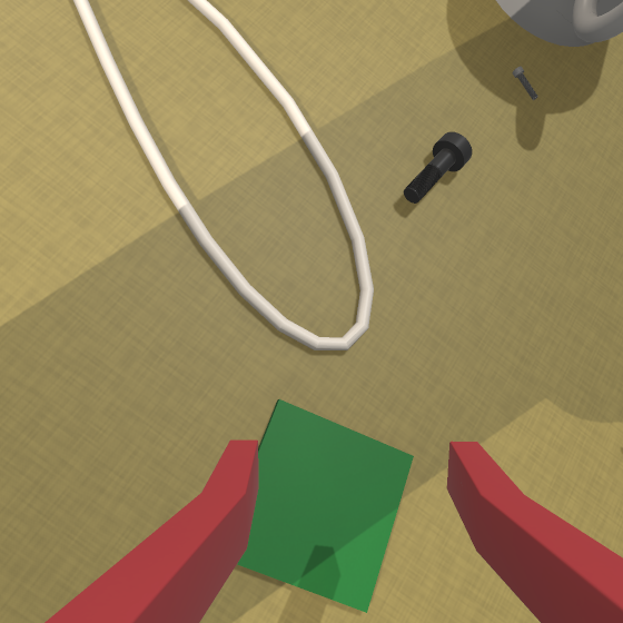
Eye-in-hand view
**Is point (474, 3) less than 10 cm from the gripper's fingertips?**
No

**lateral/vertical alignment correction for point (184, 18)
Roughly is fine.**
Left 6 cm; up 14 cm

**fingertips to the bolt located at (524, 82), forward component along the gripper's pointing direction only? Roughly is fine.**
15 cm

